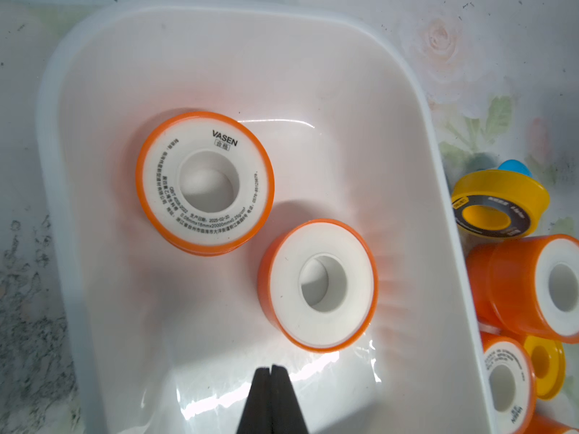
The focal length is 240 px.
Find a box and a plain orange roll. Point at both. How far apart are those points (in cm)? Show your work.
Box: at (231, 67), depth ~ 11.6 cm
Plain orange roll: at (284, 285), depth ~ 13.2 cm
Offset across the image ~ 10.4 cm
Depth offset = 13.2 - 11.6 = 1.6 cm
Total distance = sqrt(offset across the image**2 + depth offset**2) = sqrt(10.4**2 + 1.6**2) = 10.5 cm
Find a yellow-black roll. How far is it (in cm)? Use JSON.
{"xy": [501, 183], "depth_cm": 17.4}
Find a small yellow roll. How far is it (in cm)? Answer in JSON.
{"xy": [546, 369], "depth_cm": 21.6}
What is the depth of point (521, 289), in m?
0.17
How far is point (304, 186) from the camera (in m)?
0.17
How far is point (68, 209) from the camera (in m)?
0.08
